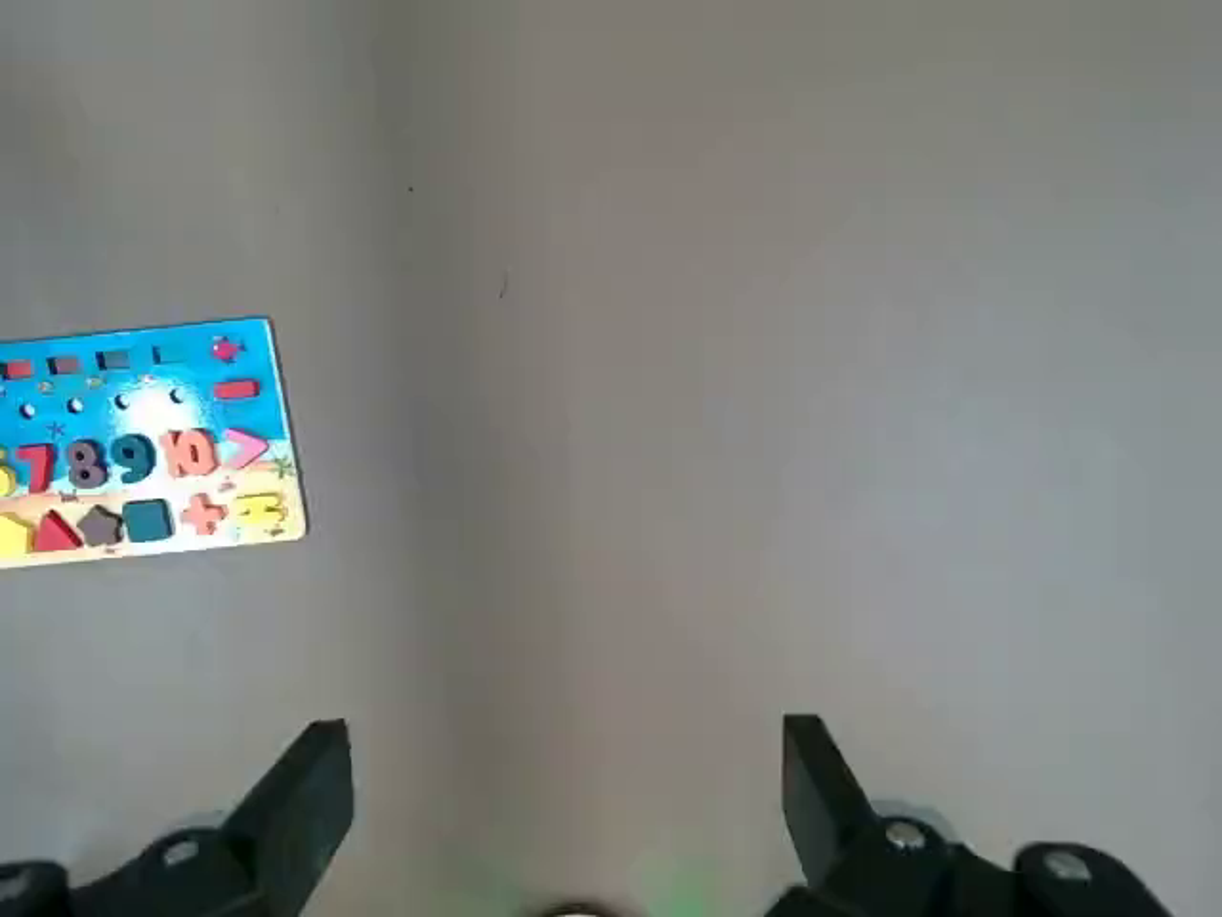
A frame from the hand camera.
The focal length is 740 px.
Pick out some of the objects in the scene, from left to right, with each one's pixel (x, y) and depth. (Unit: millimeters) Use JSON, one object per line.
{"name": "yellow puzzle piece", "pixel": [16, 535], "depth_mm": 602}
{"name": "red number puzzle piece", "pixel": [39, 457], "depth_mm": 589}
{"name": "red triangle piece", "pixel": [54, 533], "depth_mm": 601}
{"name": "colorful number puzzle board", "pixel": [121, 444], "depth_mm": 587}
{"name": "dark blue square piece", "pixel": [144, 520], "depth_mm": 598}
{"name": "yellow puzzle piece", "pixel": [264, 509], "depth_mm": 597}

